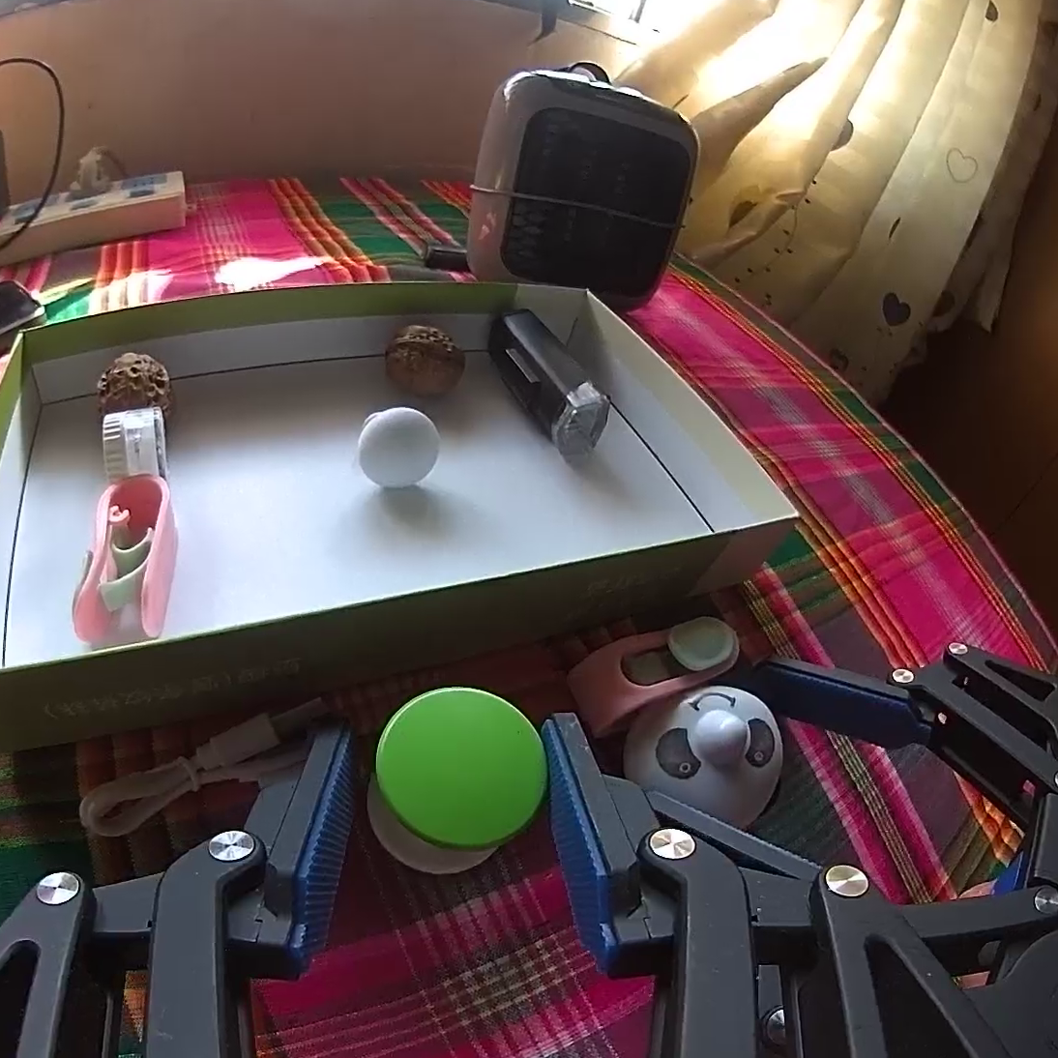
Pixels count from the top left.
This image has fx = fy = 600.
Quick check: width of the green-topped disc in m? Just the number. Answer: 0.033
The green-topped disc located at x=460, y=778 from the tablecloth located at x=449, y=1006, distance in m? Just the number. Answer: 0.054
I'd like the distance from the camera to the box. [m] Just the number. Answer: 0.121
